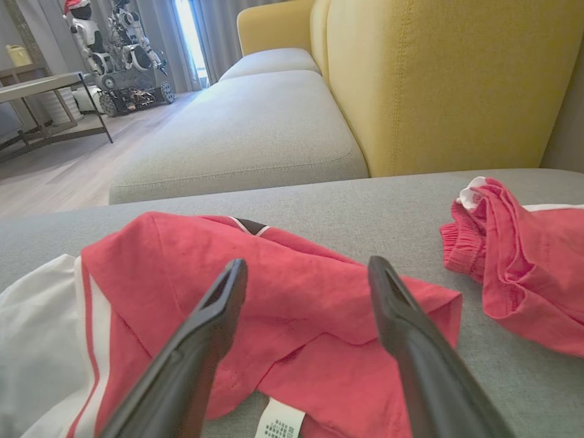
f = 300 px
Q: Tell me if the point at 175,26 is beyond 7000 mm from the camera.
A: No.
Q: Identify whichever of the yellow backrest @ 449,78 and the metal-legged side table @ 17,87 lies farther from the camera.
A: The metal-legged side table.
Q: How far back from the lens is the point at 362,380, in millimeters?
A: Approx. 167 mm.
Q: Estimate the camera's range to the point at 235,406. Answer in millimeters.
A: Approx. 170 mm.
Q: What distance separates the point at 414,140 from the metal-legged side table @ 17,87, in millimeters?
A: Approx. 2376 mm.
Q: Checking: how far is the point at 179,261 from the yellow backrest @ 449,78, in millimeters?
A: Approx. 488 mm.
